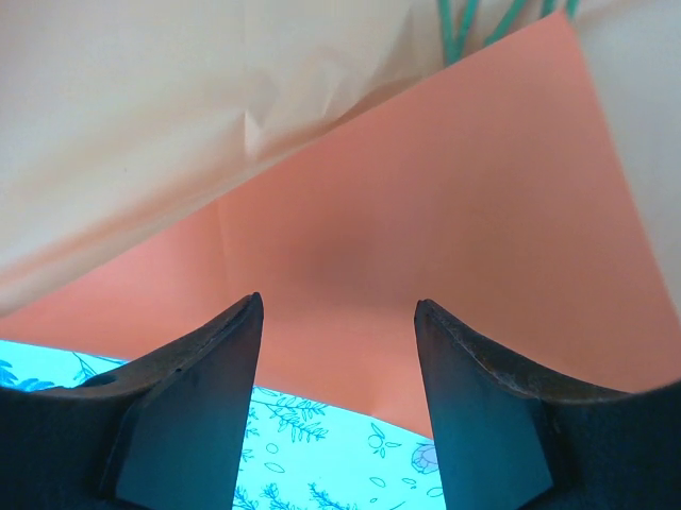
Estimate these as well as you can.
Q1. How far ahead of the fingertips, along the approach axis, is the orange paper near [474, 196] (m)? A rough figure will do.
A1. 0.07 meters

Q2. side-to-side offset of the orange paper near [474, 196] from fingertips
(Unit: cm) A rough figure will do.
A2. 6 centimeters to the right

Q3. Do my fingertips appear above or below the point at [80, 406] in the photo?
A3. above

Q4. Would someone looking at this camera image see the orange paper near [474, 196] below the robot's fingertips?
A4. no

